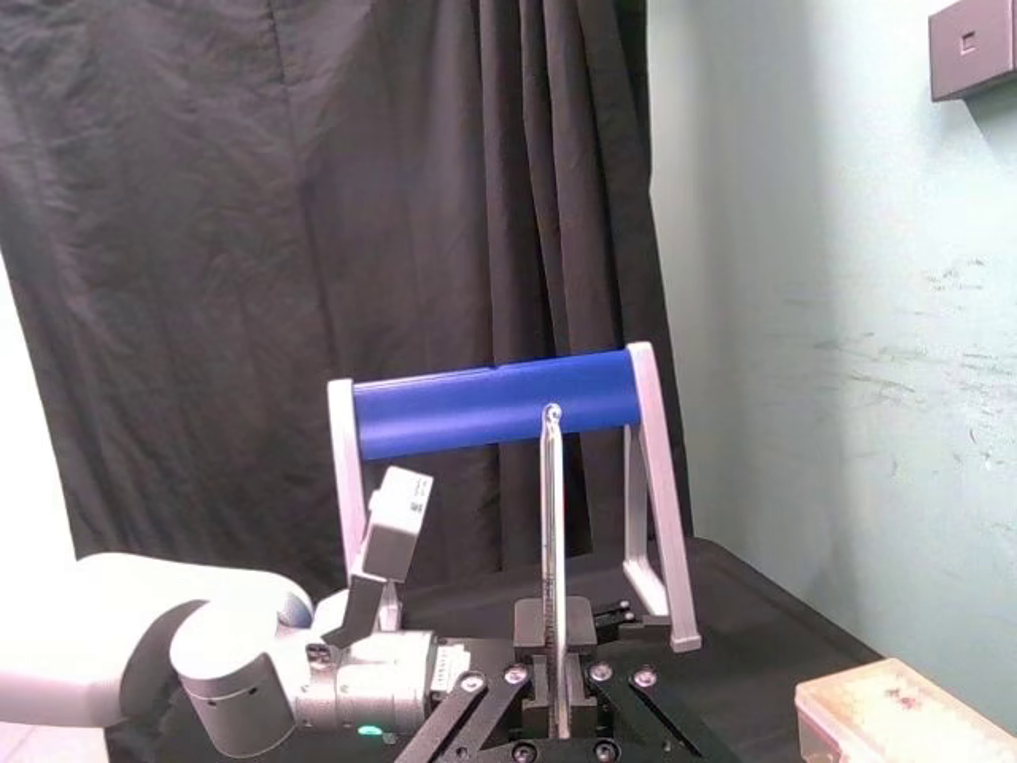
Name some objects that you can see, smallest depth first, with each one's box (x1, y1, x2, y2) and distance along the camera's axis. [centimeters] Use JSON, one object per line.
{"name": "clear plastic box", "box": [796, 660, 1017, 763], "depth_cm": 39.6}
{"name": "gray wall switch box", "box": [930, 0, 1015, 102], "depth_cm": 61.1}
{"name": "black curtain", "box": [0, 0, 690, 595], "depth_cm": 124.2}

